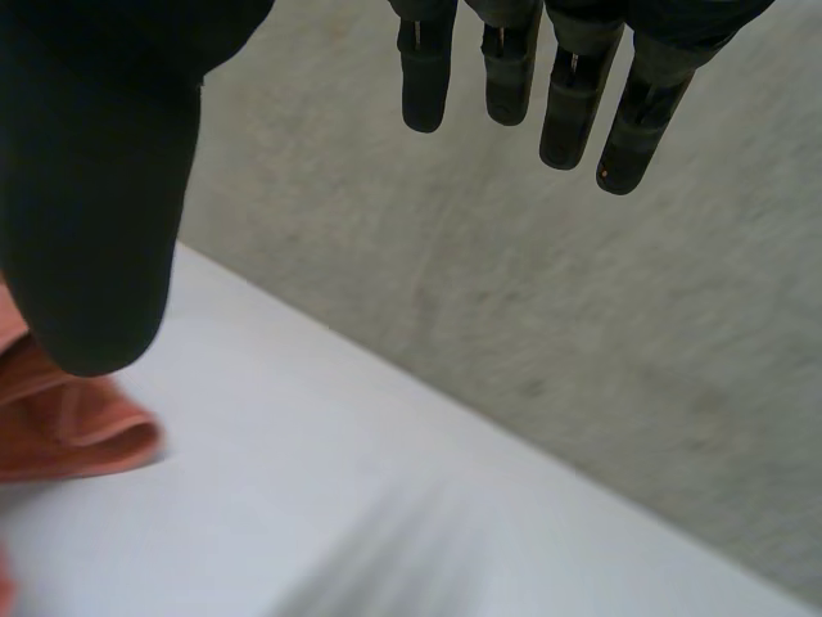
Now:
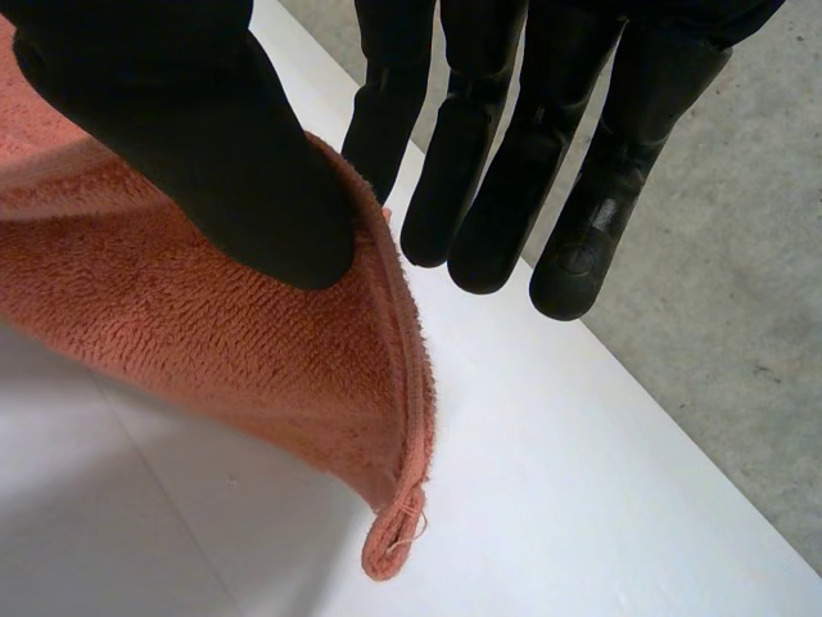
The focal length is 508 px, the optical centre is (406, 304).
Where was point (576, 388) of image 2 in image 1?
[546, 534]
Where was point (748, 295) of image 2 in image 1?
[659, 386]
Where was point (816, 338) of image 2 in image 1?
[727, 406]
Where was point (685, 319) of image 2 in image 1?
[619, 421]
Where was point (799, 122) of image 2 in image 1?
[636, 243]
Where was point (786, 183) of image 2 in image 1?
[648, 290]
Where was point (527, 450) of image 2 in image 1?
out of view
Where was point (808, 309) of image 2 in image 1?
[710, 384]
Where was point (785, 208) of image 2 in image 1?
[656, 309]
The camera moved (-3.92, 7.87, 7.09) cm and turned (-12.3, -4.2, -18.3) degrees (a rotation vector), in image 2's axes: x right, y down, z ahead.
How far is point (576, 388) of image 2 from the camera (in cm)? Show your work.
Same point in image 1: (546, 534)
Lens distortion: small
With the camera's turn undone = (546, 534) rotated by (12.3, 4.2, 18.3) degrees = (515, 452)
Disparity in y = 452 - 388 = 64 px
Pixels from centre = 452 - 304 = 148 px
Depth = (focal length * move down - pixels from centre * move ahead) / disparity = (508 * 7.87 - 148 * 7.09) / 64 = (3997.96 - 1049.32) / 64 = 2948.64 / 64 = 46.1 cm
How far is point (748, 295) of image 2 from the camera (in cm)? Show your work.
Same point in image 1: (659, 386)
Lens distortion: small
With the camera's turn undone = (659, 386) rotated by (12.3, 4.2, 18.3) degrees = (676, 361)
Disparity in x = 676 - 748 = -72 px
Pixels from centre = 676 - 406 = 270 px
Depth = (focal length * move right - pixels from centre * move ahead) / disparity = (508 * (-3.92) - 270 * 7.09) / (-72) = (-1991.36 - 1914.3) / (-72) = -3905.66 / (-72) = 54.2 cm
